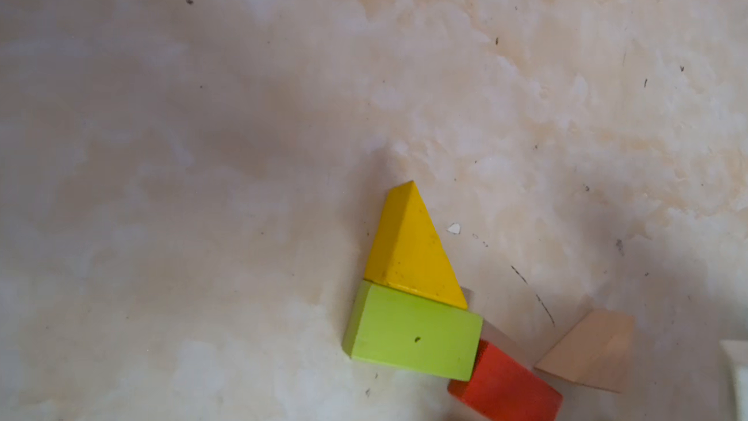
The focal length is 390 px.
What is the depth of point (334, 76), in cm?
17.3
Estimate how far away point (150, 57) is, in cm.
14.2
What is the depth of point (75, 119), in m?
0.132
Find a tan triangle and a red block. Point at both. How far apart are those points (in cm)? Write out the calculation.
Tan triangle: pixel (589, 350), depth ≈ 21.4 cm
Red block: pixel (507, 396), depth ≈ 19.1 cm
Difference across the image ≈ 5.2 cm
Depth difference = 21.4 - 19.1 = 2.3 cm
Total distance = √(difference across the image² + depth difference²) = √(5.2² + 2.3²) = 5.7 cm
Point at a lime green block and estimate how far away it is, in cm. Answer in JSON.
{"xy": [411, 332], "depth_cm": 16.9}
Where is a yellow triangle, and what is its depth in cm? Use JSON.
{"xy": [411, 249], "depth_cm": 15.6}
